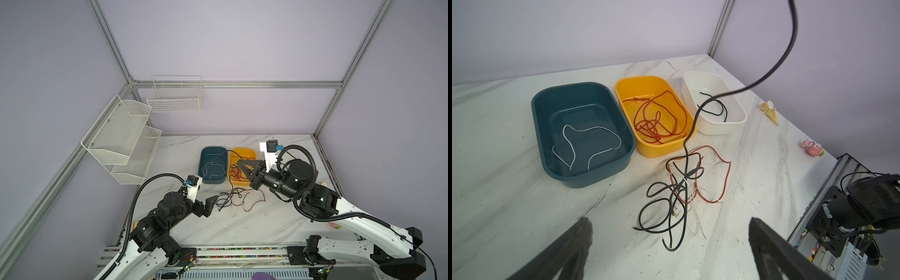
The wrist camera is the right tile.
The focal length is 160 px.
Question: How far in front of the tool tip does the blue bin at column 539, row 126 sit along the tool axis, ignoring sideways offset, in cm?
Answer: Approximately 22.8 centimetres.

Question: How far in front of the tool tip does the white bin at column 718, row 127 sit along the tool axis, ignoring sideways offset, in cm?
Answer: Approximately 34.6 centimetres.

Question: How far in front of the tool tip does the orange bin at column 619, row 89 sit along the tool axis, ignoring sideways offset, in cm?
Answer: Approximately 39.7 centimetres.

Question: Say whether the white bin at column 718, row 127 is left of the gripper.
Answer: No.

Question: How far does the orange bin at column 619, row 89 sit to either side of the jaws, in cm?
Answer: Left 14.4 centimetres.

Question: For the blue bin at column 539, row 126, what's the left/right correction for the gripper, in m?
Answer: Left 0.257 metres.

